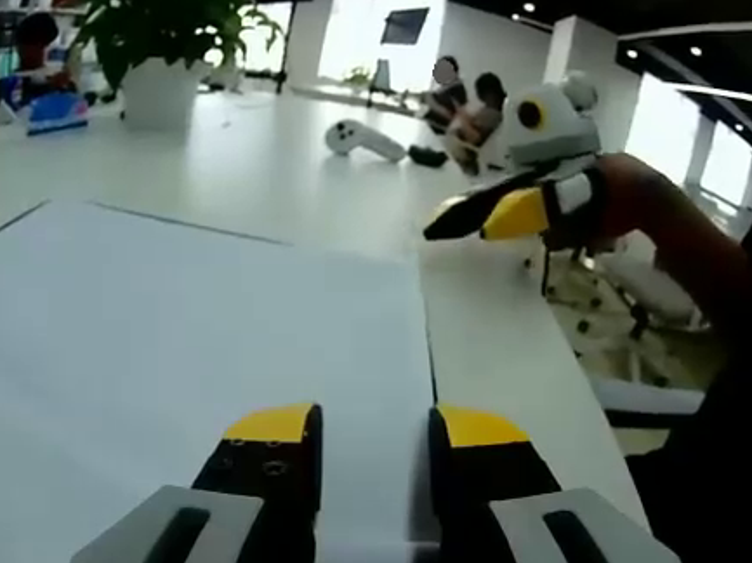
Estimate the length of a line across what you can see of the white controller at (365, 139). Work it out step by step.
True span: about 11.8 cm
Edge pixels: (325, 135), (398, 143)
Span in pixels = sqrt((398 - 325)^2 + (143 - 135)^2) = 73 px
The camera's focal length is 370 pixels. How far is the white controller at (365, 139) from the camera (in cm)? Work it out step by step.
Depth = focal length * true span / span in pixels = 370 * 11.8 / 73 = 59.8 cm
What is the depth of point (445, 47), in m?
4.455
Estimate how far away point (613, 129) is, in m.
4.160
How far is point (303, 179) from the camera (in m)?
0.404
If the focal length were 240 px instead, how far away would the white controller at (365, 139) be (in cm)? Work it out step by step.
Depth = focal length * true span / span in pixels = 240 * 11.8 / 73 = 38.8 cm
